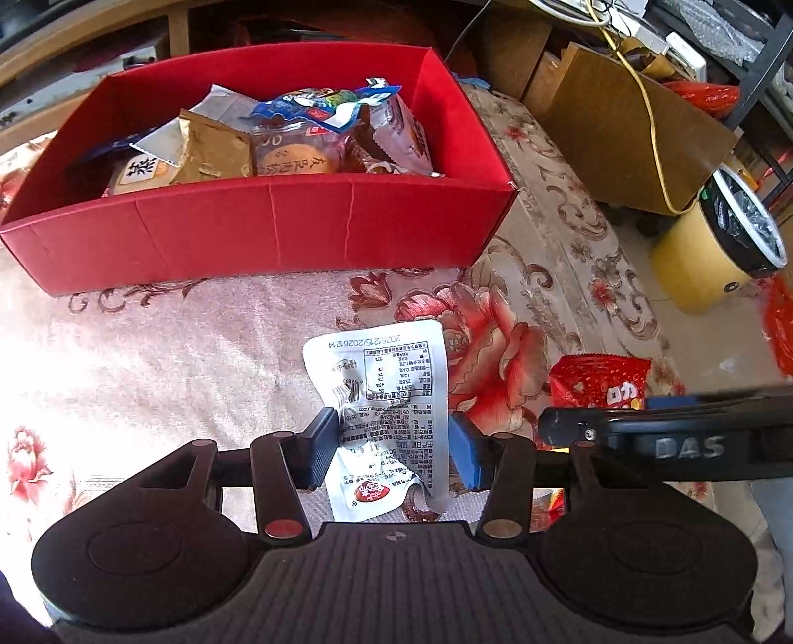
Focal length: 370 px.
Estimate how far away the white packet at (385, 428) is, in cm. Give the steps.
True size ≈ 8.0 cm
Opposite edges: (370, 328), (397, 507)
Size in the image = √((397 − 370)² + (507 − 328)²) = 181 px
Depth = focal length × true size / size in the image = 370 × 8.0 / 181 = 16.4 cm
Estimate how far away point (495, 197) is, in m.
0.165
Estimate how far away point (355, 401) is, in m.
0.153
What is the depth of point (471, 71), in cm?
42.9
